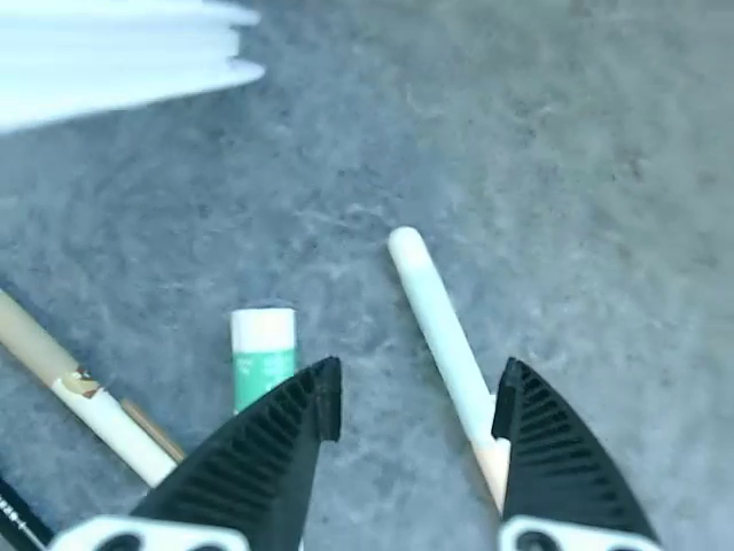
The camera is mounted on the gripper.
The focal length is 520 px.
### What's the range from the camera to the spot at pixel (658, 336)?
approximately 17.6 cm

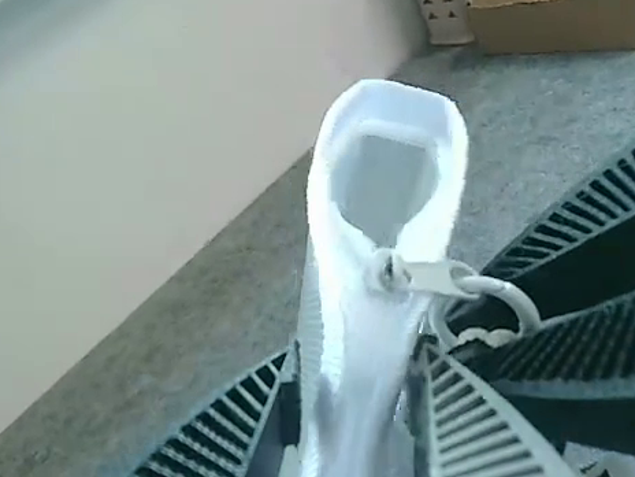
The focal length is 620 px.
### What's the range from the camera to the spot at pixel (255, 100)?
approximately 60.5 cm

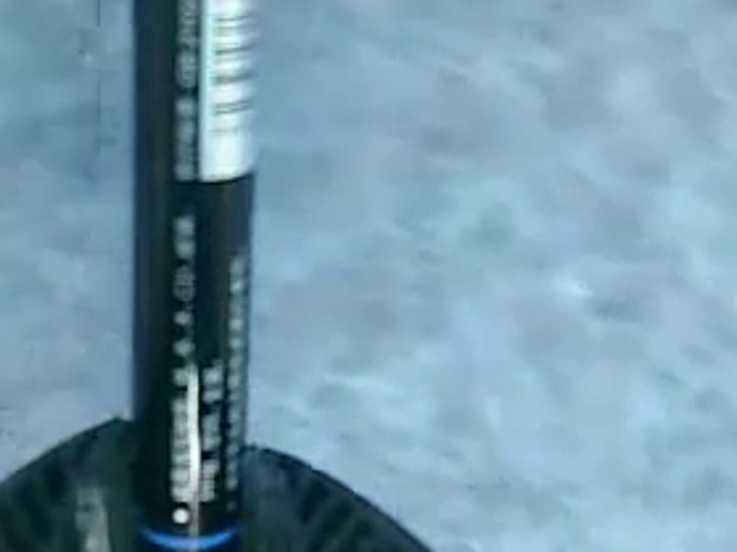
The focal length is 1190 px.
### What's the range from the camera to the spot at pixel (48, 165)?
approximately 14.2 cm

